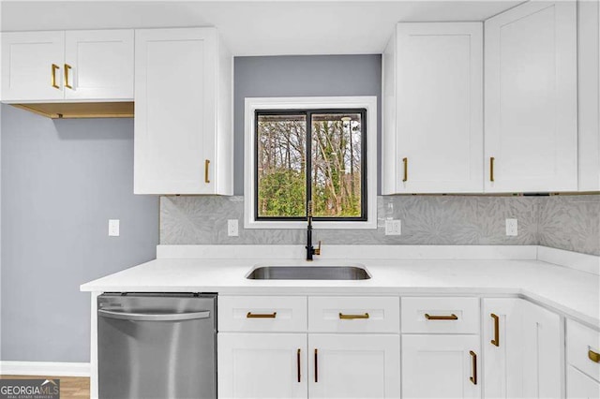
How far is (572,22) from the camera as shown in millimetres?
1572

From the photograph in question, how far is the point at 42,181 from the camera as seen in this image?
7.86 ft

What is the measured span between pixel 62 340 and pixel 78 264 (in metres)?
0.53

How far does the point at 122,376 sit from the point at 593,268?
7.73 feet

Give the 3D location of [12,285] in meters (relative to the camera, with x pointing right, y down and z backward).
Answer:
(-2.00, 0.60, -2.41)

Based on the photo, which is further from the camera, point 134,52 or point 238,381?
point 134,52

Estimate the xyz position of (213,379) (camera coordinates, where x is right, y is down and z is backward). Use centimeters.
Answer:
(-39, 82, -157)

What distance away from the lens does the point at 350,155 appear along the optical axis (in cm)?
243

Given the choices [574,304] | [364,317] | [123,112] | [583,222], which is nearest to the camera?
[574,304]

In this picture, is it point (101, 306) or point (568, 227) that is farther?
point (568, 227)

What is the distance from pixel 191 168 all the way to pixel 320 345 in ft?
3.82

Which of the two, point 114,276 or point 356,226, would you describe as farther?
point 356,226

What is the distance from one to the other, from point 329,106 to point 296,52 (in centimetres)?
41

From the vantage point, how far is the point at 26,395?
2.11m

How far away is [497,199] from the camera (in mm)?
2236

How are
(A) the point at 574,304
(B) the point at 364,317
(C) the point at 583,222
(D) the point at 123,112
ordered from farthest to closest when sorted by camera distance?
(D) the point at 123,112 > (C) the point at 583,222 > (B) the point at 364,317 > (A) the point at 574,304

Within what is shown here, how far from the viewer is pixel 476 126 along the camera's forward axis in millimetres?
1912

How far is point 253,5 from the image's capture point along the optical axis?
1744 mm

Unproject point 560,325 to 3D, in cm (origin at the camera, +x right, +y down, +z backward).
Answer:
(96, 46, -128)

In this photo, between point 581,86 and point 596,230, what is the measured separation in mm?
761

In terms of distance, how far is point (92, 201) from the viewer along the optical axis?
239cm

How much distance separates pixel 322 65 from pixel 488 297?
169 cm

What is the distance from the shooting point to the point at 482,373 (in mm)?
1534
